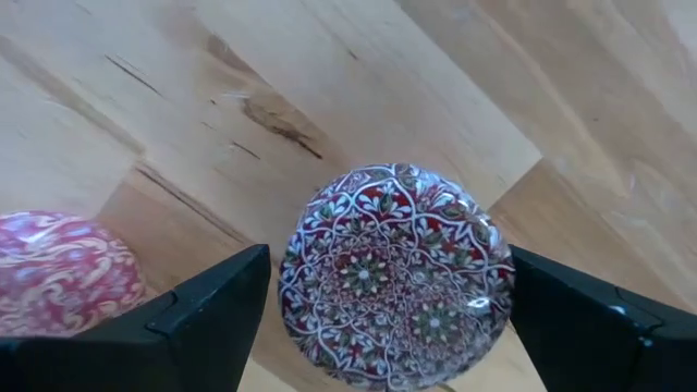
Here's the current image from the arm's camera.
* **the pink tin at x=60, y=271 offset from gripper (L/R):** Left 0.092 m
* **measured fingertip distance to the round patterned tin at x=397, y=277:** 0.022 m
